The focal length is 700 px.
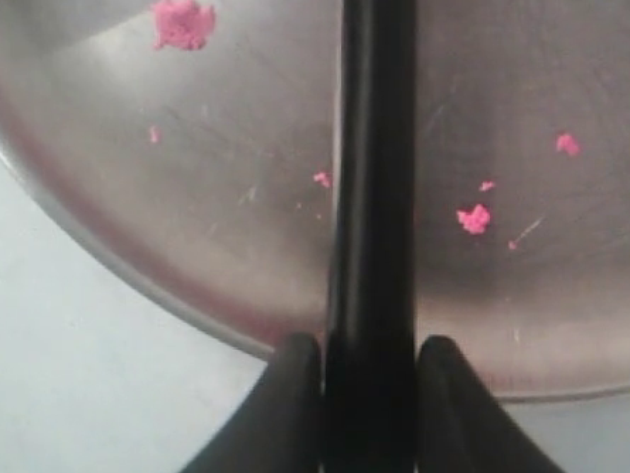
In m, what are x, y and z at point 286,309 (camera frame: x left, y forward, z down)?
(0.006, 0.151, 0.016)

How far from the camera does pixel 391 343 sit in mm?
114

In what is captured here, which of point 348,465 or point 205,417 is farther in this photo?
point 205,417

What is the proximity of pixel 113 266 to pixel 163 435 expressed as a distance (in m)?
0.049

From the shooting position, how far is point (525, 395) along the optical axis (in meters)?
0.144

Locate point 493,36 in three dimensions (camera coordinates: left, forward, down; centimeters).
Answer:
(-3.8, 14.5, -4.2)

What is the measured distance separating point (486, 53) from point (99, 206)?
89mm

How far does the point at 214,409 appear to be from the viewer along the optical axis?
0.569 ft

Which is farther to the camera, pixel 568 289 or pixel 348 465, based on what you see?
pixel 568 289

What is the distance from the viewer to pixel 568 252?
0.480 feet

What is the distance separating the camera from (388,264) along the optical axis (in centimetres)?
11.7

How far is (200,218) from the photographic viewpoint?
15.4 centimetres

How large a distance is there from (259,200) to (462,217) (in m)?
0.044

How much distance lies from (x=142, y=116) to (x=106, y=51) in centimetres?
1.6

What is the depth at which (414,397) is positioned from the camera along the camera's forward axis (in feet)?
0.310

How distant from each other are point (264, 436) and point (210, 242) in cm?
7.4

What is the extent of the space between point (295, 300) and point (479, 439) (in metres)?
0.073

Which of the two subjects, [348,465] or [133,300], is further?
[133,300]

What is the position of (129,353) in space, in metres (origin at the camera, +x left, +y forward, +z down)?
(0.045, 0.176, 0.029)

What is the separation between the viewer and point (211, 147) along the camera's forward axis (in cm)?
15.4

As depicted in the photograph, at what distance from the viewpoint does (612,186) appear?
0.473 feet
